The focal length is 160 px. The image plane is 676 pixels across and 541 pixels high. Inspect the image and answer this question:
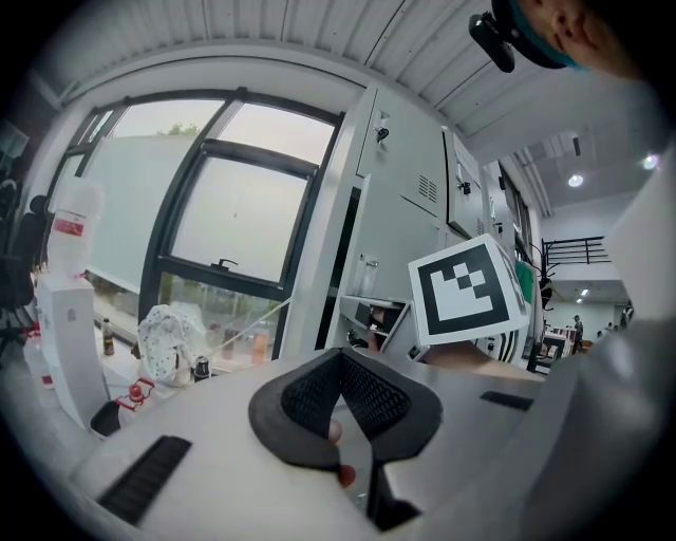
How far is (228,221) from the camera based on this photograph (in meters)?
0.836

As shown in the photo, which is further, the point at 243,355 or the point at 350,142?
the point at 243,355

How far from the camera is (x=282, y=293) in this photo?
0.948 meters

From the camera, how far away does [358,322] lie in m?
0.169

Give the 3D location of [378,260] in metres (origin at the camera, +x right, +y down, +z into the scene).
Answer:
(0.067, -0.015, 0.266)

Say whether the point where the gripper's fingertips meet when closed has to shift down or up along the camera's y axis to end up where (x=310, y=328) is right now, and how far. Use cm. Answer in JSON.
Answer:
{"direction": "down", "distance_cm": 5.1}

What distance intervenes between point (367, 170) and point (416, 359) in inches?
14.16

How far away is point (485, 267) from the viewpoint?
0.080 meters

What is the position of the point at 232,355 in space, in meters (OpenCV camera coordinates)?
(-0.806, 0.655, 0.988)

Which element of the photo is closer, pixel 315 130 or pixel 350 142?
pixel 350 142

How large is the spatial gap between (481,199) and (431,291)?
27.35 inches

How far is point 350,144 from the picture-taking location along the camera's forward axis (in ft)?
1.014

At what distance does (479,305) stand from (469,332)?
1.7 centimetres

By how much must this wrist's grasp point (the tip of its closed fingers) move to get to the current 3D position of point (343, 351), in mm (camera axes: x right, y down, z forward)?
(-5, 4, -7)

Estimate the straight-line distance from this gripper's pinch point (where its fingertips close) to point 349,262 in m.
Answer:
0.144

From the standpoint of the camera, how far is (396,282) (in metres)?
0.289

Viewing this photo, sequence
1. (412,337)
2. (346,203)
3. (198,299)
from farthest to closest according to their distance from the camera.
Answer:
(198,299) > (346,203) > (412,337)

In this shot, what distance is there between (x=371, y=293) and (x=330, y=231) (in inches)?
5.21

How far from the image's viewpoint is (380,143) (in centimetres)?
33.5

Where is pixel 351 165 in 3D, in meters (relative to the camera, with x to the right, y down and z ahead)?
(0.025, -0.224, 0.307)

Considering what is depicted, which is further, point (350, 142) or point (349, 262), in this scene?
point (350, 142)

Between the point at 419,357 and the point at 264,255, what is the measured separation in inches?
38.32

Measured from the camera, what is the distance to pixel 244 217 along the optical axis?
866 mm

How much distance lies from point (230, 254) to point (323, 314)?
2.808 ft

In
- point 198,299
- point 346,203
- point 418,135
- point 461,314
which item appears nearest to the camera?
point 461,314

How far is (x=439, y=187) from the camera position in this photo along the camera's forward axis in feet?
1.301

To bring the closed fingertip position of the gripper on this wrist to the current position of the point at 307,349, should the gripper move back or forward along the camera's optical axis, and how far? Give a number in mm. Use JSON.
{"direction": "forward", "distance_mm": 156}
